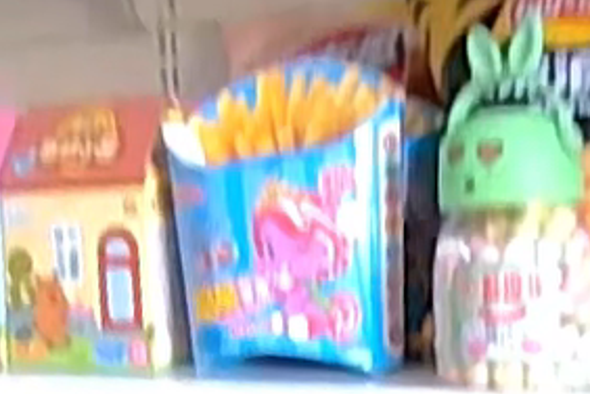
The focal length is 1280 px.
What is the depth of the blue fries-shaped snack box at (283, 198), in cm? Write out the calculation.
Opposite edges: (289, 61), (289, 363)
True size ≈ 13.6 cm
Size in the image = 363 − 61 = 302 px
Distance from the camera = focal length × true size ÷ size in the image = 1280 × 13.6 ÷ 302 = 57.6 cm
